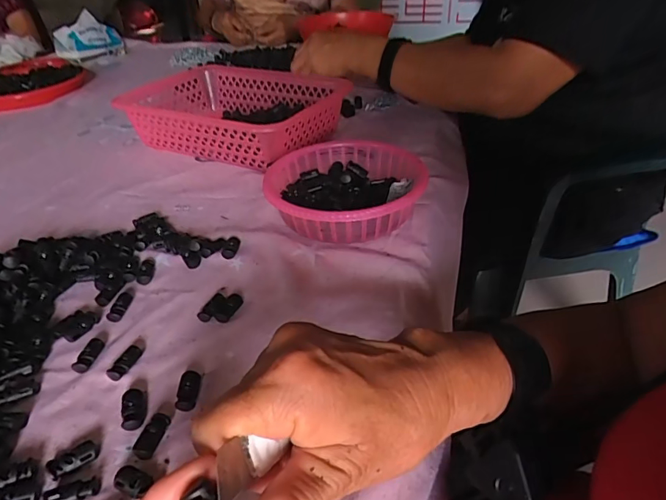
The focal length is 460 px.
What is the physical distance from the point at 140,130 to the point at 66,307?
13.05 inches

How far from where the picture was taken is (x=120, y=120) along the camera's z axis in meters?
0.765

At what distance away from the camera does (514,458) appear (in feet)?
0.771

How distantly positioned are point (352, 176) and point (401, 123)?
0.791ft

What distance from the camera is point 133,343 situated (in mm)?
360

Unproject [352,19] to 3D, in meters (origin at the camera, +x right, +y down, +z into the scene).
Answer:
(0.047, -0.549, 1.085)

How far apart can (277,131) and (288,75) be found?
19.2cm

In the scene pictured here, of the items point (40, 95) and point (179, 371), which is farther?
point (40, 95)

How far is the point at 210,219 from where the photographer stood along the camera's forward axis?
1.674ft

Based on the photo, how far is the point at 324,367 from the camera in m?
0.185

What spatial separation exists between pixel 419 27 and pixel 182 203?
1771 mm

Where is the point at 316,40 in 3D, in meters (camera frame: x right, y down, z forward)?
(-0.024, -0.302, 0.656)

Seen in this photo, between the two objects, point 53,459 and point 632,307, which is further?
point 632,307

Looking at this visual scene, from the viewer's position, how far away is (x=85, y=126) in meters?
0.746

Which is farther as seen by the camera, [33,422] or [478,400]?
[33,422]

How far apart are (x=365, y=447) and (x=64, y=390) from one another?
25.4 centimetres

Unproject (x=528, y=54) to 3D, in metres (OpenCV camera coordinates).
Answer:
(0.232, -0.232, 0.540)

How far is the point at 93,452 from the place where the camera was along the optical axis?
28.5 cm

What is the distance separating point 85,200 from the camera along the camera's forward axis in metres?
0.552

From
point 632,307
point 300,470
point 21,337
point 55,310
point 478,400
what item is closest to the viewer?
point 300,470

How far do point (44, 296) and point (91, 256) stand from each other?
0.053 metres

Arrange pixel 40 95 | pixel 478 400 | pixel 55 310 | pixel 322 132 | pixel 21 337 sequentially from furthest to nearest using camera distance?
pixel 40 95 > pixel 322 132 > pixel 55 310 > pixel 21 337 > pixel 478 400

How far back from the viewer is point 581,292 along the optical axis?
1.012 m
